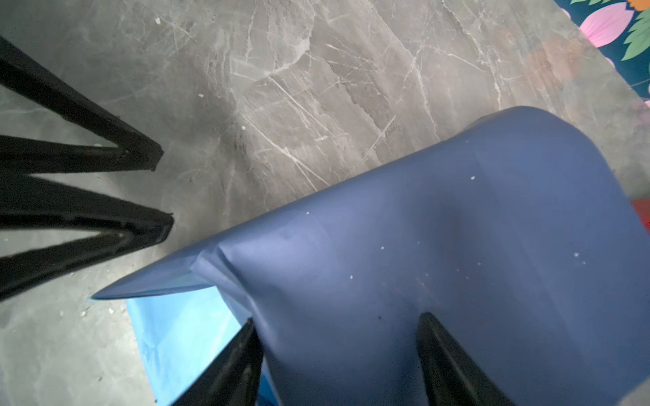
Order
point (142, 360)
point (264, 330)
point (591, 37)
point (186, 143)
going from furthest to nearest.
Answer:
point (591, 37) → point (186, 143) → point (142, 360) → point (264, 330)

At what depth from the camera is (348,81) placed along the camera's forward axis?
20.2 cm

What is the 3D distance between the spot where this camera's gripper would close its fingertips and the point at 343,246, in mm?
31

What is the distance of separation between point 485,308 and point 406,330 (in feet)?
0.124

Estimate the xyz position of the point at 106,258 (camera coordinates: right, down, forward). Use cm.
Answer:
(-9.2, 2.3, 8.9)

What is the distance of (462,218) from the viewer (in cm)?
10.9

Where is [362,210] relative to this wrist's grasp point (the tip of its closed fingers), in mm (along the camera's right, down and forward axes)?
(11, -45, 6)

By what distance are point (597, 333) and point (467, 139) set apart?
0.336ft

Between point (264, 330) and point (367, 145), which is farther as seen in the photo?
point (367, 145)

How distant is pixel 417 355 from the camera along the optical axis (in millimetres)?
90

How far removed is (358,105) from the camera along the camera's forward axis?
0.653 feet

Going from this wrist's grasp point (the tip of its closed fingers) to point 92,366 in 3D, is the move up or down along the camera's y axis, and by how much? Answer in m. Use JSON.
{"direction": "down", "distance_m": 0.041}

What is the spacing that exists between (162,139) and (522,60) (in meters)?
0.357

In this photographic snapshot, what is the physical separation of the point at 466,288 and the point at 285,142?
149 mm

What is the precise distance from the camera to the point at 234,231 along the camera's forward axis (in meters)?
0.092

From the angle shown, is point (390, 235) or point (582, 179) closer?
point (390, 235)

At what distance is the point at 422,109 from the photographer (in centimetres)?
21.1

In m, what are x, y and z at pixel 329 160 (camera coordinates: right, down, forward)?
(-0.009, -0.027, 0.184)

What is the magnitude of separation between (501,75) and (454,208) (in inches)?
8.46

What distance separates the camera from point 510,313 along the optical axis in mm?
100

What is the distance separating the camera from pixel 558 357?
0.097 metres

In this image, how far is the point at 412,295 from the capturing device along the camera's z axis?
96mm

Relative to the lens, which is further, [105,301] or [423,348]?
[105,301]

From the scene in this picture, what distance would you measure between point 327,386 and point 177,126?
183 mm

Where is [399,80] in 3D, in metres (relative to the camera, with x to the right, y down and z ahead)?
(0.056, -0.102, 0.213)

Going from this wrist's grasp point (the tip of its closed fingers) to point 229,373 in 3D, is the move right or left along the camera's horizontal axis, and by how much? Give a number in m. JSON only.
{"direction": "left", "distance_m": 0.030}

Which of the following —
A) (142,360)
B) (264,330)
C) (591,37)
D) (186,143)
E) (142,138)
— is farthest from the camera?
(591,37)
